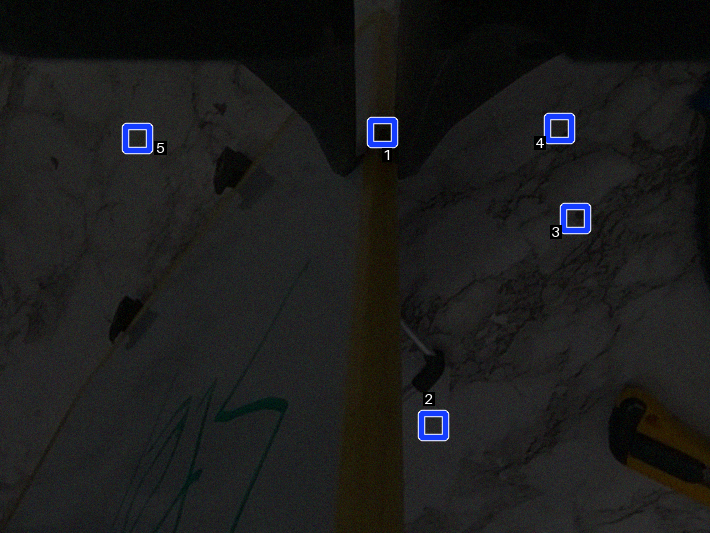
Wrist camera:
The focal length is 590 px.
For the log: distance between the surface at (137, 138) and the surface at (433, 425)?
25.4 cm
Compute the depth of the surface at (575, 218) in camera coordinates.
27.6 cm
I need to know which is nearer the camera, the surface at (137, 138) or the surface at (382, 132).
the surface at (382, 132)
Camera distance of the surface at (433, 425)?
34.6 cm
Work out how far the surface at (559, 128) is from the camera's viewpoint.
26.6 cm
